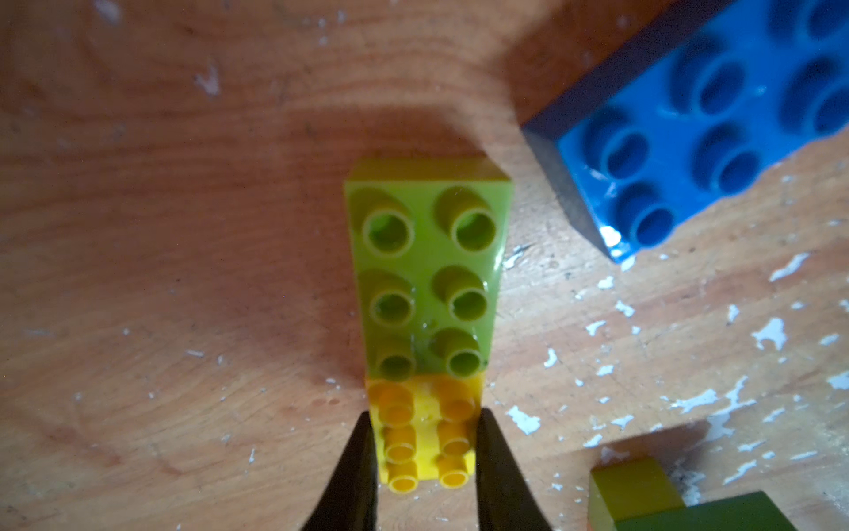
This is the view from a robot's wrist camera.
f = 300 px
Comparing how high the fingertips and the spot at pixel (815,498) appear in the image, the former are higher.
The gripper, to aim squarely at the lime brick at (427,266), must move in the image up.
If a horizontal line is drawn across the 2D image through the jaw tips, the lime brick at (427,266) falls above it.
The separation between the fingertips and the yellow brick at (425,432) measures 0.3 in.
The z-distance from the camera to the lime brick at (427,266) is 2.5 in.
